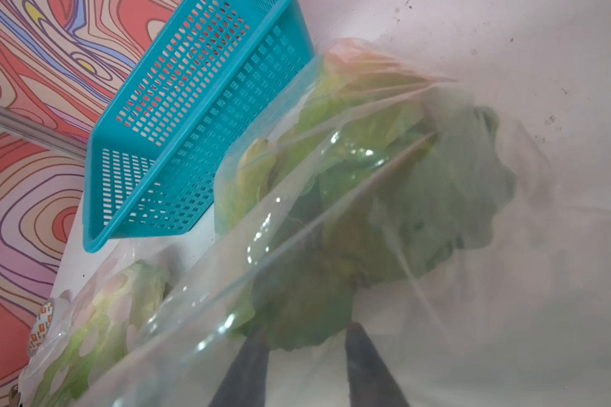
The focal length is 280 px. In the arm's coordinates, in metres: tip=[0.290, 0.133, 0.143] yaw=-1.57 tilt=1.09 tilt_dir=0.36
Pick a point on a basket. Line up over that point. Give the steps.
Basket: pixel (237, 61)
Going straight down, the gripper lands at: (414, 343)
Offset right in the image ≈ -0.088 m
Offset up in the image ≈ 0.209 m
Image right, in the arm's axes = (cos(yaw), sin(yaw)) = (cos(-1.57), sin(-1.57)) = (0.001, -1.000)
Image up, in the arm's axes = (-sin(yaw), cos(yaw)) = (1.000, 0.001)
Move = offset right × image right + offset up × image up = -0.088 × (0.001, -1.000) + 0.209 × (1.000, 0.001) = (0.209, 0.088) m
Target = tip + move = (0.290, 0.133) + (0.209, 0.088) = (0.499, 0.221) m
Length of the move = √(0.209² + 0.088²) = 0.227 m
Lined up before moving (within 0.02 m)? 0.227 ≥ 0.02, so no
